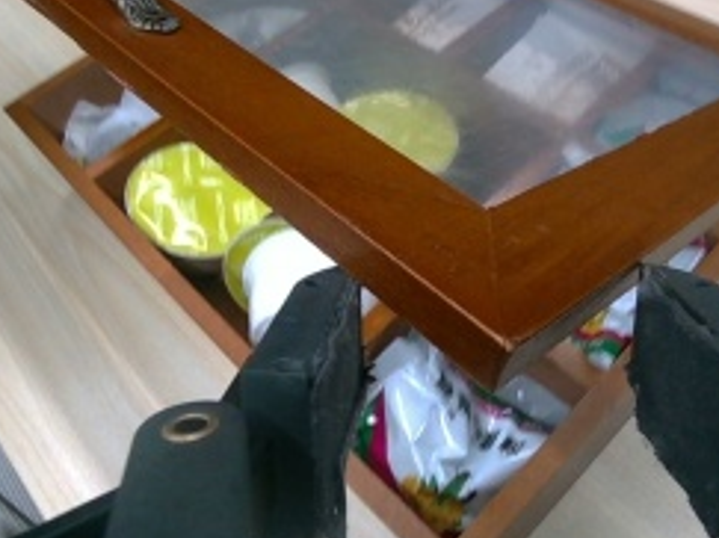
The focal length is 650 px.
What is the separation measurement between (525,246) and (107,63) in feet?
0.349

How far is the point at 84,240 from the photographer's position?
305mm

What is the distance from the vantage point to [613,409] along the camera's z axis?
16.2cm

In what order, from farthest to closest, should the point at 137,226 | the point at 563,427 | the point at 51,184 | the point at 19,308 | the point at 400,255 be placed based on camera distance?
the point at 51,184 → the point at 19,308 → the point at 137,226 → the point at 563,427 → the point at 400,255

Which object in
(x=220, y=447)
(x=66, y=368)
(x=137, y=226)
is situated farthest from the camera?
(x=66, y=368)

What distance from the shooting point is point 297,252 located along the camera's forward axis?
0.207m

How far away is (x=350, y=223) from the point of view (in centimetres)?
9.4

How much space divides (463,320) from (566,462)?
91mm

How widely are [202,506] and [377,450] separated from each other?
0.132 m

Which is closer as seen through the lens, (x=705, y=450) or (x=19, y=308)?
(x=705, y=450)

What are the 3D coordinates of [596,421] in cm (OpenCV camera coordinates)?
(6.1, 3.9, 15.8)

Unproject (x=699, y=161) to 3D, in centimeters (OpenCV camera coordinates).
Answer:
(7.5, -2.4, 13.3)

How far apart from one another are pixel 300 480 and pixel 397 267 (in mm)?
31

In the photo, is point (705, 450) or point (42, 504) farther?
point (42, 504)

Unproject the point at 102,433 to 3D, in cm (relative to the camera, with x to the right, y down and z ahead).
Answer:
(-9.3, 6.0, 25.0)

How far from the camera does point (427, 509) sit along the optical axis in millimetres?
176

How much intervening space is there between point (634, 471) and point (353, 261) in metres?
0.150

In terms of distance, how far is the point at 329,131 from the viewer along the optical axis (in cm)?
11.9

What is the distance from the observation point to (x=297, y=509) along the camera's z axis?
0.249ft

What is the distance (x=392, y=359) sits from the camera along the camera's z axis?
19.0cm

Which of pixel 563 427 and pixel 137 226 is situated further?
pixel 137 226

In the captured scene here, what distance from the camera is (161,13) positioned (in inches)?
6.16

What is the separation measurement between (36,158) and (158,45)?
0.230 meters
